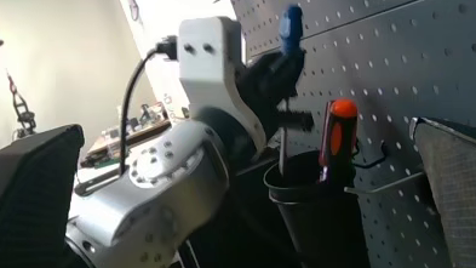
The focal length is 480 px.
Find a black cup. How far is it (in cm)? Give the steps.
Pixel: (322, 215)
Edge pixels: (292, 238), (359, 207)
Span in the image = √((359 − 292)² + (238 − 207)²) = 74 px
Physical span ≈ 6.6 cm
Depth = focal length × physical span ÷ span in the image = 480 × 6.6 ÷ 74 = 42.8 cm
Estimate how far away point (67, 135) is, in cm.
9.7
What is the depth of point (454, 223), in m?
0.09
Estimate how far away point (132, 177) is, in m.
0.30
